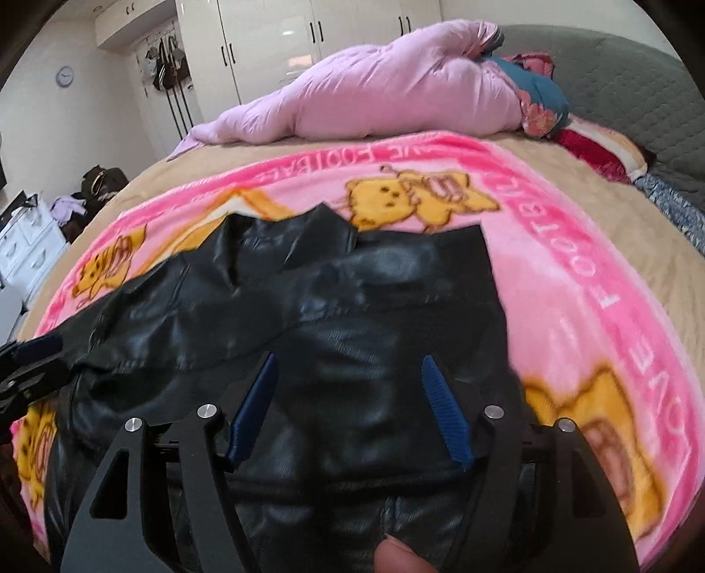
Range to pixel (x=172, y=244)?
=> Approximately 374 mm.
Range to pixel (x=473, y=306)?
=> Approximately 171 mm.
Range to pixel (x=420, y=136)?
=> Approximately 541 mm.
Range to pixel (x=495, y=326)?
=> Approximately 165 mm.
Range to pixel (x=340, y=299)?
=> Approximately 183 mm.
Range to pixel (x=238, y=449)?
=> Approximately 63 mm.
